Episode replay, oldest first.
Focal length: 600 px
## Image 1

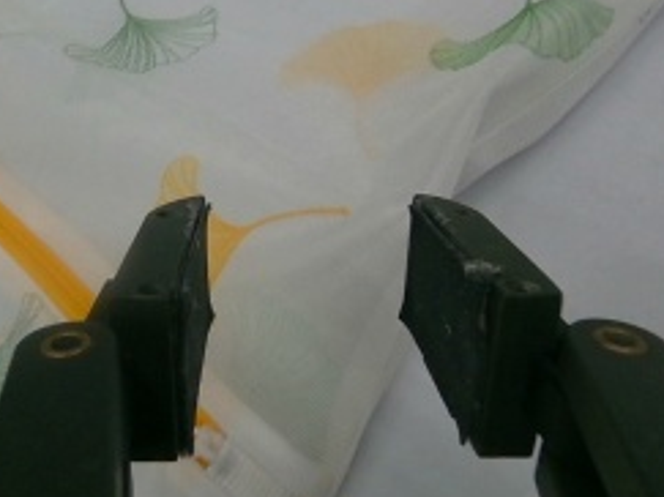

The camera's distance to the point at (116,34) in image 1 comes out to 21 centimetres.
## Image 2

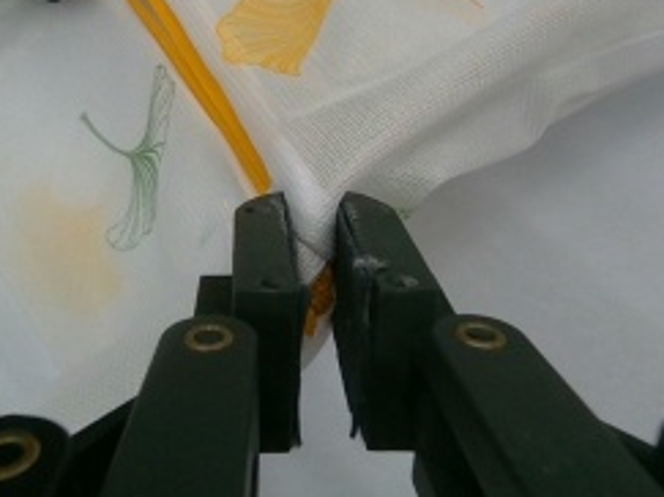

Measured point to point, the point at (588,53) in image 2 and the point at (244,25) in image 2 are 9 centimetres apart.
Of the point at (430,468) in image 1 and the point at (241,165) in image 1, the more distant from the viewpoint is the point at (241,165) in image 1.
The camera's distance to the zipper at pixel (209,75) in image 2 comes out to 16 centimetres.
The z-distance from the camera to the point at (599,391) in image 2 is 15 centimetres.
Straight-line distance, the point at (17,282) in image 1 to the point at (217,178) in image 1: 7 centimetres.
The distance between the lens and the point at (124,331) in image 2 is 17 centimetres.
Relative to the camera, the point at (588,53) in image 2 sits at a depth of 15 centimetres.
